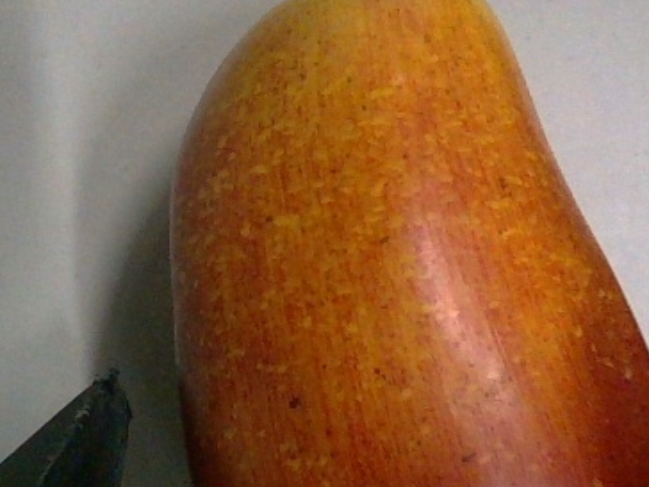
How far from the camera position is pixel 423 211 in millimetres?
76

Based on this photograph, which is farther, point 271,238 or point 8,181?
point 8,181

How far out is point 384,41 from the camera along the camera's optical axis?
86 millimetres

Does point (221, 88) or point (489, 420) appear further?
point (221, 88)

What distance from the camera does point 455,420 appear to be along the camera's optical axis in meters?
0.07

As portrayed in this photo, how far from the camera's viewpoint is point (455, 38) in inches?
3.48

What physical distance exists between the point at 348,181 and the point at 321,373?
21 millimetres

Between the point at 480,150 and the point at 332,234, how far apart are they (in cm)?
2.0

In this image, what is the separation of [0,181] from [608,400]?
0.11 meters

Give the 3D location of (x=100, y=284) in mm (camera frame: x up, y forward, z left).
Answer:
(-7, 127, 39)

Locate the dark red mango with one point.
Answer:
[418,339]

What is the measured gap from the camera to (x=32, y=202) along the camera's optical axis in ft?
0.42

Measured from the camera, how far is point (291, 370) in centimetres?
7.4

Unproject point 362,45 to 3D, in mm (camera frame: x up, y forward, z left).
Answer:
(24, 86, -5)

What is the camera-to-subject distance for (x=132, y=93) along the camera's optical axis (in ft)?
0.44

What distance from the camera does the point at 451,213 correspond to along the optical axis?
7.6cm

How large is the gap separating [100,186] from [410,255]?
0.08m

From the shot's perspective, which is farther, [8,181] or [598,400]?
[8,181]
